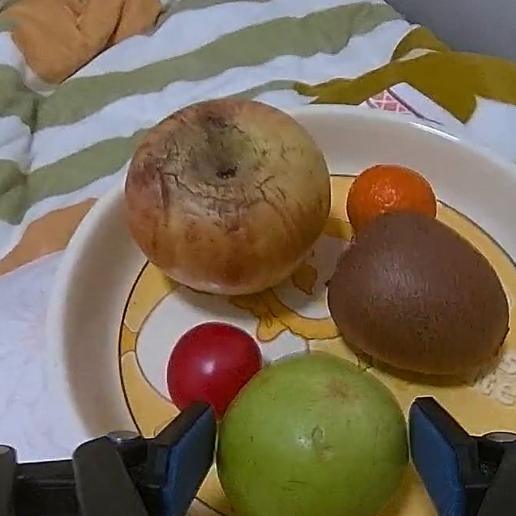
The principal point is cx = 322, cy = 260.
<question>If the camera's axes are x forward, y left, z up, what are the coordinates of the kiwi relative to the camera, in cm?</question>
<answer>18.6, -3.3, -0.7</answer>
